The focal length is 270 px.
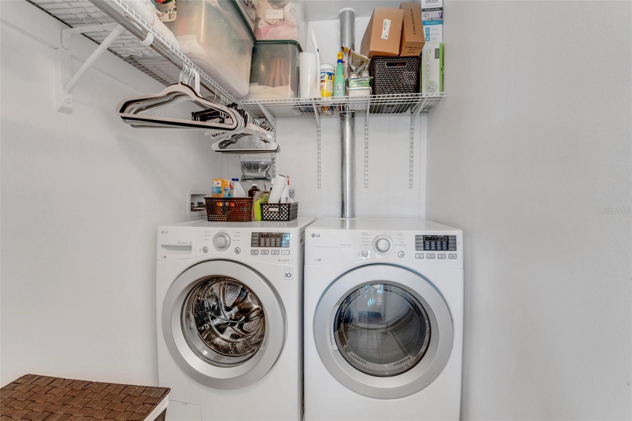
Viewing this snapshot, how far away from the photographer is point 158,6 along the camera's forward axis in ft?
3.82

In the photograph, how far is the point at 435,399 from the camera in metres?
1.20

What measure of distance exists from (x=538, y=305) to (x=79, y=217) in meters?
1.64

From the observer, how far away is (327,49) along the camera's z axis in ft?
6.61

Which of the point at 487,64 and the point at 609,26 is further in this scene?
the point at 487,64

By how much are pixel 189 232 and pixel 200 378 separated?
26.9 inches

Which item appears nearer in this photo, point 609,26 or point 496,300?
point 609,26

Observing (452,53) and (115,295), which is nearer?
(115,295)

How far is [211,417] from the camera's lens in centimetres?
128

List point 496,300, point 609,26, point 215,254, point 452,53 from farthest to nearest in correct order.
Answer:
point 452,53 > point 215,254 > point 496,300 > point 609,26

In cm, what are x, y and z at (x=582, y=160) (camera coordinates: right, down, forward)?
(67, -12, 68)

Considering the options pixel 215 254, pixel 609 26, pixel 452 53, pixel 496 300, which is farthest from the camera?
pixel 452 53

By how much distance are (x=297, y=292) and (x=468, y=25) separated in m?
1.51

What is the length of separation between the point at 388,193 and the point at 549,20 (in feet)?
4.29

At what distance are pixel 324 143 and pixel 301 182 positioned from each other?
341 mm

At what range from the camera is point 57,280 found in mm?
979

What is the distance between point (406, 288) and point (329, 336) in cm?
41

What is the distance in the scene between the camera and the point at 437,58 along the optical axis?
161cm

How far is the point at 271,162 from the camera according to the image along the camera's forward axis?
6.57ft

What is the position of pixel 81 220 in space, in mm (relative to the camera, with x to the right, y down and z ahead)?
(-915, 38, 1058)

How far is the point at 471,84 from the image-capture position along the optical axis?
1265 millimetres

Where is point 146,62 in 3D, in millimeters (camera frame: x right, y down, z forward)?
(-794, -691, 1267)

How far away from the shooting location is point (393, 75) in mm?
1646
